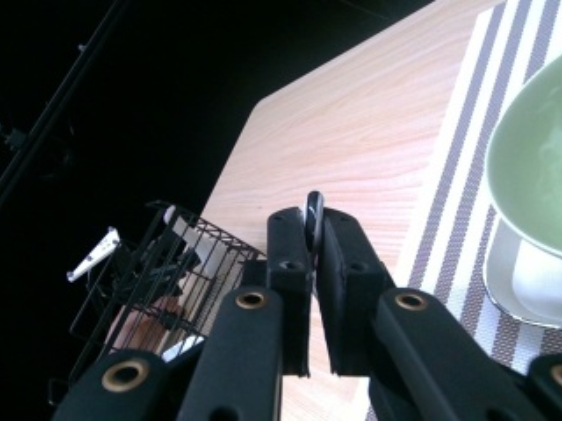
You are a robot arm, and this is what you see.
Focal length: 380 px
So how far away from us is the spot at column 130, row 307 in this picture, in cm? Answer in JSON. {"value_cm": 44.0}
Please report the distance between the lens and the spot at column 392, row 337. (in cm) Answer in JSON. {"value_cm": 6.4}
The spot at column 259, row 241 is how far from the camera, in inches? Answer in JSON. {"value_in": 19.4}
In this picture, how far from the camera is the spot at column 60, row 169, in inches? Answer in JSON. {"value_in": 43.9}
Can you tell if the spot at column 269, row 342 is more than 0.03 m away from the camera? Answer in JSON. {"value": true}
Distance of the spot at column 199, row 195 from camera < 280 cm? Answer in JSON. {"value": true}
